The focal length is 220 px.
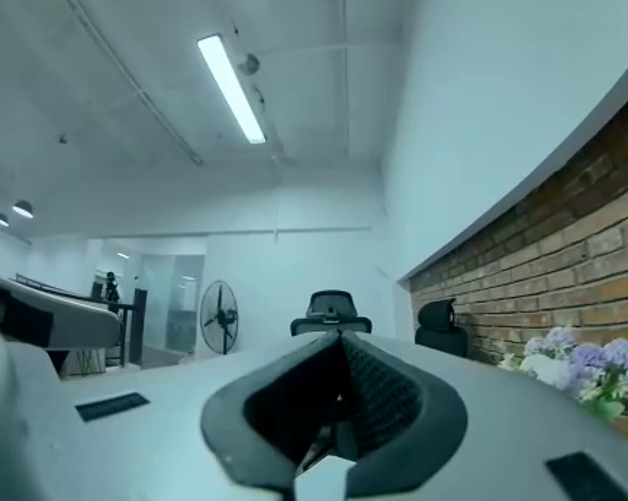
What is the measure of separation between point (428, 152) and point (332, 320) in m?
1.182

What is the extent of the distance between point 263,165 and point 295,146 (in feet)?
2.141

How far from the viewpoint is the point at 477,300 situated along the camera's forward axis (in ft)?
3.011

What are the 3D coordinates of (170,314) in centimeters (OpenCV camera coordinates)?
(-209.6, 96.2, 294.9)

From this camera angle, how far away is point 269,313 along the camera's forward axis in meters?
2.601

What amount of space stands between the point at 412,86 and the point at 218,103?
225.2 cm

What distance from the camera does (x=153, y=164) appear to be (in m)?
3.609

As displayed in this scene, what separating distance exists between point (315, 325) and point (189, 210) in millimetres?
2892

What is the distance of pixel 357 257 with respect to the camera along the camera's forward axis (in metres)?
2.609

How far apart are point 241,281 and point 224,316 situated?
22.07 inches

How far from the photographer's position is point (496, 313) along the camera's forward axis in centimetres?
75.4

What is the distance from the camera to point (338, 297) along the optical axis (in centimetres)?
148.7

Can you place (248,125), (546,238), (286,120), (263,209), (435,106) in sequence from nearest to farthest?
(546,238) < (435,106) < (248,125) < (286,120) < (263,209)

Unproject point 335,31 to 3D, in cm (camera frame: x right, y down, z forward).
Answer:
(12.7, -189.7, 136.1)

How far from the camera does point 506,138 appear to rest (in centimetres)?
45.3

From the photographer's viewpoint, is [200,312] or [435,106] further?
[200,312]

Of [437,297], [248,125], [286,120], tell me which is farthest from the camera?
[286,120]

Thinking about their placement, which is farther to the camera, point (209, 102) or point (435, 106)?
point (209, 102)

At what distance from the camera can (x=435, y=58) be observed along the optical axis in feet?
2.523

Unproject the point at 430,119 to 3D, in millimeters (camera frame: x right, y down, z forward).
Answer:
(648, -743, 1002)

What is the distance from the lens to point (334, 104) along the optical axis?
214.5cm

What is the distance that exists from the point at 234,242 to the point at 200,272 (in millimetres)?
682

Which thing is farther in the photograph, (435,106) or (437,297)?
(437,297)
